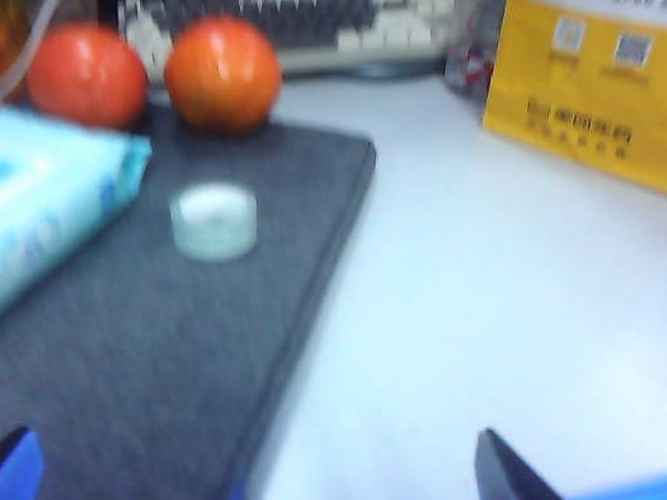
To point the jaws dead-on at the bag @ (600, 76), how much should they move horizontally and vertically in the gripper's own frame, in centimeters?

Right: 20.1 centimeters / down: 3.4 centimeters

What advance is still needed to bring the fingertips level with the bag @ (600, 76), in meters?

Approx. 0.320 meters

